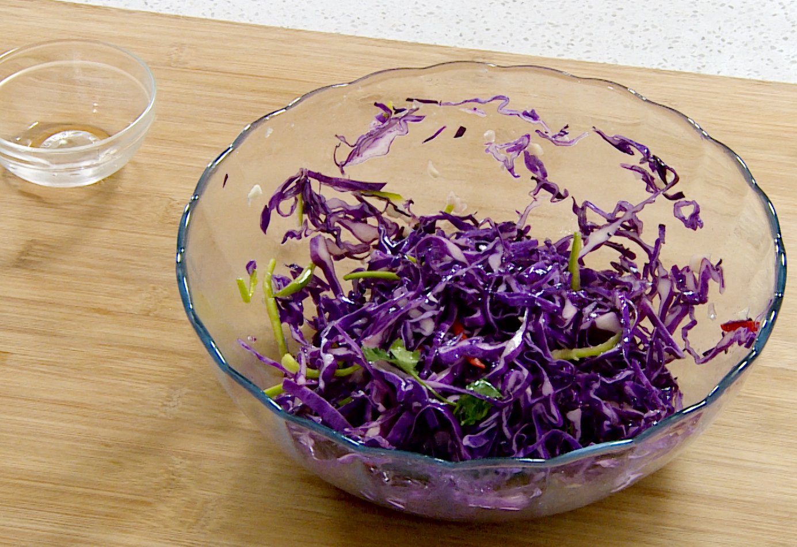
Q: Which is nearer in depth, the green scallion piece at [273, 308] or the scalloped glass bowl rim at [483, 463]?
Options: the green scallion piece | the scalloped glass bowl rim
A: the scalloped glass bowl rim
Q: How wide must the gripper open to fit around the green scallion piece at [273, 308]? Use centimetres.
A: 0.5 centimetres
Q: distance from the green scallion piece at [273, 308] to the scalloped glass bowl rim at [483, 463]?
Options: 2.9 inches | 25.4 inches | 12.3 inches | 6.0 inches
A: 6.0 inches
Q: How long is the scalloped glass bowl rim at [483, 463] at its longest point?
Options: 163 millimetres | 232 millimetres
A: 232 millimetres
